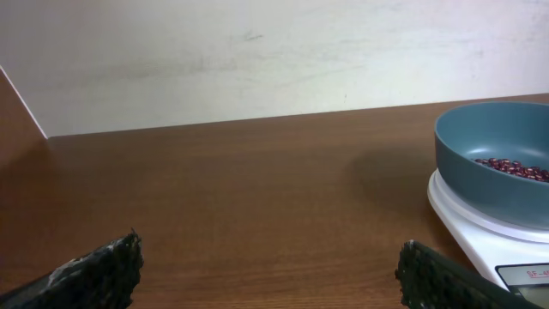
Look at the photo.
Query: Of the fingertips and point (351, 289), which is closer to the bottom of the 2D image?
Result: Point (351, 289).
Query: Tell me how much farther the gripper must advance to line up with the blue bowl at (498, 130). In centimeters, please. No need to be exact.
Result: 25 cm.
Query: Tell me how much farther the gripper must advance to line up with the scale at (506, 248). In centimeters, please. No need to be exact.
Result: 12 cm.
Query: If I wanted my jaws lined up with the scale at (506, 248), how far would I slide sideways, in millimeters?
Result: 212 mm to the right.
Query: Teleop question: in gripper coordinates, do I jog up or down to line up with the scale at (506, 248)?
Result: Down.
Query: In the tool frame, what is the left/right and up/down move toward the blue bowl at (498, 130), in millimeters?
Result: 273 mm to the right / 49 mm down.
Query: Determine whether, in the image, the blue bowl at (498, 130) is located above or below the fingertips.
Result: Above.
